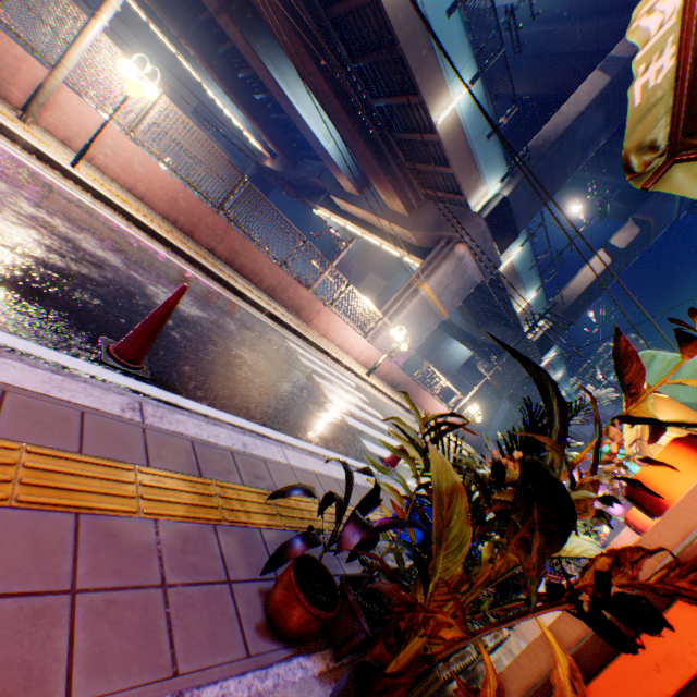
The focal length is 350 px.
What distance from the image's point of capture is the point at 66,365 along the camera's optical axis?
247 cm

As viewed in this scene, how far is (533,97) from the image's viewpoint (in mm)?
28141

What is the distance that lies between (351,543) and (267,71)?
74.2ft

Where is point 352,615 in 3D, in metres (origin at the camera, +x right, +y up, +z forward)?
(0.02, -1.42, 1.85)

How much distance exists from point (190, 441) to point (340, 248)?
151 feet

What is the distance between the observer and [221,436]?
2.75 metres

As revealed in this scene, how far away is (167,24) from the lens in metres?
23.8

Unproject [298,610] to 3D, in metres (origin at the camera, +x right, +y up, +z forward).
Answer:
(-0.23, -1.23, 1.64)

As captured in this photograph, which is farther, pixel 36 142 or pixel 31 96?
pixel 31 96

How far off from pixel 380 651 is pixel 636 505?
11.9ft

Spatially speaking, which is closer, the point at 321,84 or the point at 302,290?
the point at 302,290

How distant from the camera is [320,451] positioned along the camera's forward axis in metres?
4.61

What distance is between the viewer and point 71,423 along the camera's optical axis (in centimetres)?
182

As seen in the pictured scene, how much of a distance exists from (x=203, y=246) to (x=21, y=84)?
440cm

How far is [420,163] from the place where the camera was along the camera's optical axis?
17.4 m

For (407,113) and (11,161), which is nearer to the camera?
(11,161)

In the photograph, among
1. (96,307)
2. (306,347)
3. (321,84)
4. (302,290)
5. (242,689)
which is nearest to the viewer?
(242,689)

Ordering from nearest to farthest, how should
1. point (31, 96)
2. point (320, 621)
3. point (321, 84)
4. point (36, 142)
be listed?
point (320, 621) → point (36, 142) → point (31, 96) → point (321, 84)

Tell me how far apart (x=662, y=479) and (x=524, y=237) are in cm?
2012

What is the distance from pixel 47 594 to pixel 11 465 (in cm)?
56

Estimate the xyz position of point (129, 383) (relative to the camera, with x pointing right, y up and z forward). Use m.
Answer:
(-1.77, -0.29, 2.81)

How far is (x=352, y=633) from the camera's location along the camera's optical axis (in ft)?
5.98

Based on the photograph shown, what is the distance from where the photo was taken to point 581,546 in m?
1.59
